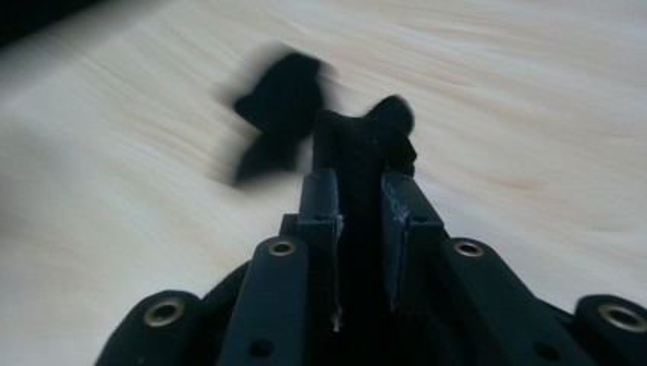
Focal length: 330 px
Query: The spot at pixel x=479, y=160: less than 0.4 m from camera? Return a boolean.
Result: True
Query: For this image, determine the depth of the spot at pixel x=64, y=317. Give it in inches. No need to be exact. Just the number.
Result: 8
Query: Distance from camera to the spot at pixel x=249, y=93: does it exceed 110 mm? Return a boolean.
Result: True
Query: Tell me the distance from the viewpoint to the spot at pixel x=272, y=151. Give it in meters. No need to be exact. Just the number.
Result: 0.24
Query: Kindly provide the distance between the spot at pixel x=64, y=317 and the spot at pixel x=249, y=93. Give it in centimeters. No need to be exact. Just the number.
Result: 19
